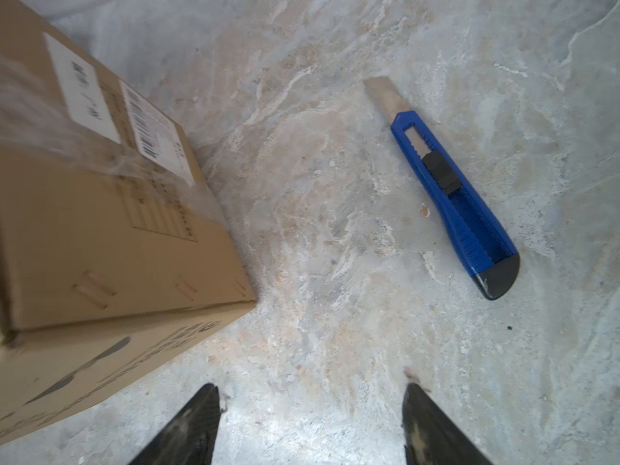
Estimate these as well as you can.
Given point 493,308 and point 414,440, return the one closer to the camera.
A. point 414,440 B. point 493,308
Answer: A. point 414,440
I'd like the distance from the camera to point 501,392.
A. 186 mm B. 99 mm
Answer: A. 186 mm
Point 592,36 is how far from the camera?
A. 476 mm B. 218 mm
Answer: B. 218 mm
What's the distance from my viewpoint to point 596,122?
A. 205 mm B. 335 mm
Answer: A. 205 mm
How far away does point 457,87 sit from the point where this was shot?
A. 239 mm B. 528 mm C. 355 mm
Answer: A. 239 mm
